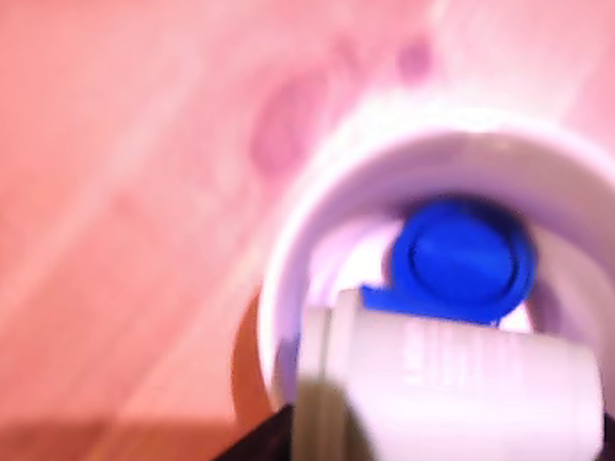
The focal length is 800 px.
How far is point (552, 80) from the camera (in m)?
0.239
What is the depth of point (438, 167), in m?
0.188
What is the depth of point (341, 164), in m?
0.159
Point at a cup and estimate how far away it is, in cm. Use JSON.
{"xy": [424, 415], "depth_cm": 10.0}
